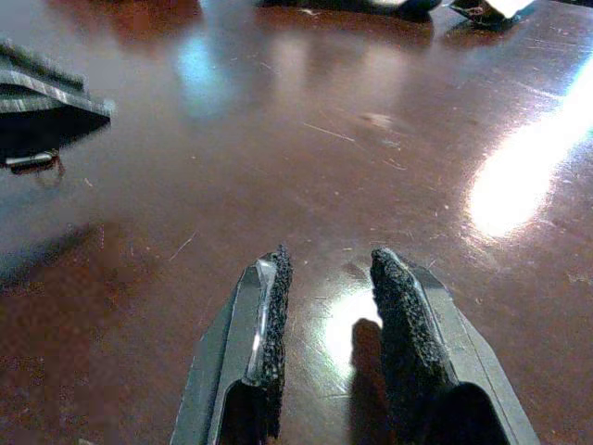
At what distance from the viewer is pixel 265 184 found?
164mm

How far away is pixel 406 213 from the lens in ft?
0.493

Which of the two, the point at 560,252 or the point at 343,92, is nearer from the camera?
the point at 560,252

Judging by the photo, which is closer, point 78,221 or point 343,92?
point 78,221

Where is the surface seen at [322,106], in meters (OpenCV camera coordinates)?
(0.016, -0.068, 0.226)

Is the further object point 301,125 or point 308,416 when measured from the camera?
point 301,125

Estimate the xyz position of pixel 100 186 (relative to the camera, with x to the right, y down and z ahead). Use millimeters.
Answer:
(-83, -13, 159)

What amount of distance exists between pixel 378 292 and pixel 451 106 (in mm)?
169

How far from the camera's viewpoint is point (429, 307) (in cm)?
7.7

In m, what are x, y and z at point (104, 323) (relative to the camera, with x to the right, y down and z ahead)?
(-0.057, 0.031, 0.110)

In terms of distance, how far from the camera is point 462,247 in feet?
0.444

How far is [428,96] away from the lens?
0.233 meters

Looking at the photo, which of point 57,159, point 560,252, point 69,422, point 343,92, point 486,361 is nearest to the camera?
point 486,361

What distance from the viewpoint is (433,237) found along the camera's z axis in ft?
0.456

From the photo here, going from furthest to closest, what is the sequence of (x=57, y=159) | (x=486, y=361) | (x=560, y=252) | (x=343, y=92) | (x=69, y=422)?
(x=343, y=92)
(x=57, y=159)
(x=560, y=252)
(x=69, y=422)
(x=486, y=361)

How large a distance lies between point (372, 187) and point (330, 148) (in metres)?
0.038

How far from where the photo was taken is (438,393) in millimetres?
64

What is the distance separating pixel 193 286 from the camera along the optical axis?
12.0cm

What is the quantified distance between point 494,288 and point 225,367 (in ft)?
0.311

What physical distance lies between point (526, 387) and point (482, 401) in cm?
4.8

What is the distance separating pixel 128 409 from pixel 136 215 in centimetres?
7.5

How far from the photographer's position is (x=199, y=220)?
0.475 ft
